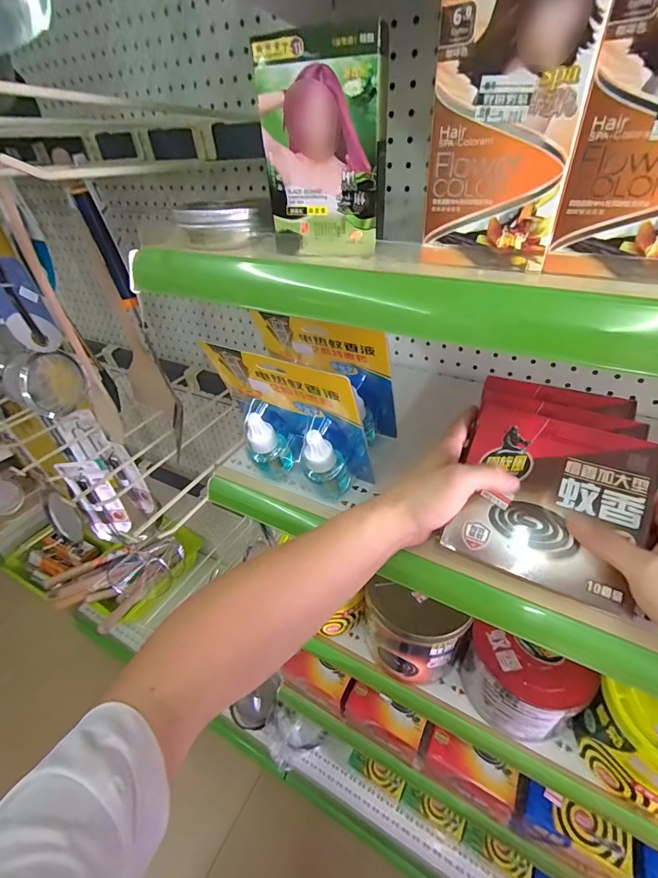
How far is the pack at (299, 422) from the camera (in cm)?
39.0
